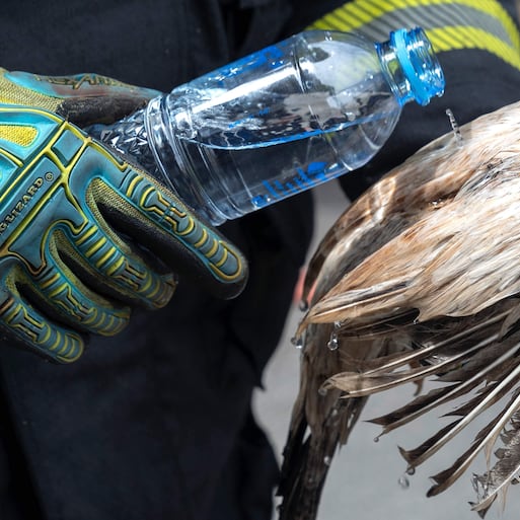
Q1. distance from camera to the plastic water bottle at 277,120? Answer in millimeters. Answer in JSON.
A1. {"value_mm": 687}

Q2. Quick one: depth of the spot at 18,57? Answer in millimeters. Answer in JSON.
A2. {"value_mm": 667}

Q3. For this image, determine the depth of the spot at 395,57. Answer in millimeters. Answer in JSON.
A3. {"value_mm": 658}

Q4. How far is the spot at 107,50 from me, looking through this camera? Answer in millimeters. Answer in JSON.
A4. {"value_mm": 688}

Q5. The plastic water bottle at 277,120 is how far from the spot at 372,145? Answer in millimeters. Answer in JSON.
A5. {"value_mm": 51}

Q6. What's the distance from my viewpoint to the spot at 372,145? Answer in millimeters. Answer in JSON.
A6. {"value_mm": 699}

